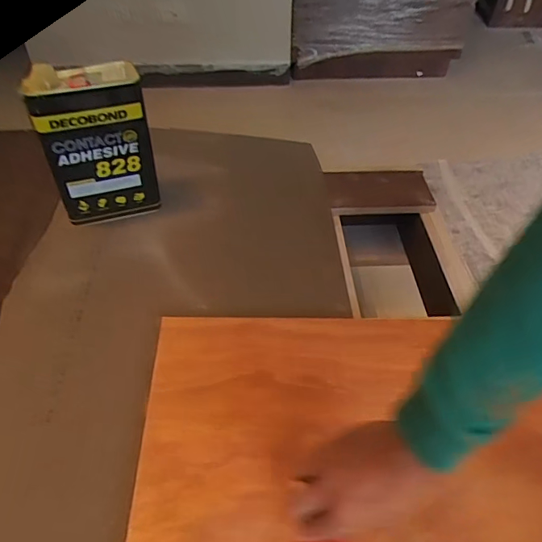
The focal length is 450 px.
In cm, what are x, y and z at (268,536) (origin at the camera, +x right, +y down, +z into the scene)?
(-0.2, 27.8, 47.0)

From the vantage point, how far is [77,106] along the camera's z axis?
26.65 inches

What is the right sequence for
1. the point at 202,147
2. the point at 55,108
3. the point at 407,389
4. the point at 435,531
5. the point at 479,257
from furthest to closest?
the point at 479,257, the point at 202,147, the point at 55,108, the point at 407,389, the point at 435,531

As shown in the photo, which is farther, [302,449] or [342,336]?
[342,336]

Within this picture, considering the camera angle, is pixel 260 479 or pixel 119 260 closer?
pixel 260 479

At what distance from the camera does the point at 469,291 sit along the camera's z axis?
1130 millimetres

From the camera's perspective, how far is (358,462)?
405mm

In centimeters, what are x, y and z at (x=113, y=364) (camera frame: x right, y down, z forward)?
(-22.2, 13.1, 63.4)

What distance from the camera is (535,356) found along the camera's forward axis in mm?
302

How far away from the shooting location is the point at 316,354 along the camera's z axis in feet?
2.04

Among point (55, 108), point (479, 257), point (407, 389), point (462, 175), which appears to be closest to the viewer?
point (407, 389)

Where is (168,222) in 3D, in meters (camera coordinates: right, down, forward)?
(-0.192, -0.091, 0.841)

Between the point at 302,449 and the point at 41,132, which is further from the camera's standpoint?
the point at 41,132

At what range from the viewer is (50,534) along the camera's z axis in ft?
1.68

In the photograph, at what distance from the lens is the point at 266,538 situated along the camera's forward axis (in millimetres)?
469

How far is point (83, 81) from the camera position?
67.1 centimetres

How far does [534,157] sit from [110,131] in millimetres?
1421

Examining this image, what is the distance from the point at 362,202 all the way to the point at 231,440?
0.53 m

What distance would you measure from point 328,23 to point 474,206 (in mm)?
903

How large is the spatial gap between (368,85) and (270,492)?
1759 millimetres

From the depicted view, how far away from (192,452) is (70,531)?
16.7 cm

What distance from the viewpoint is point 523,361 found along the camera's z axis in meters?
0.31

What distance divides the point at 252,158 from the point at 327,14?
0.89m
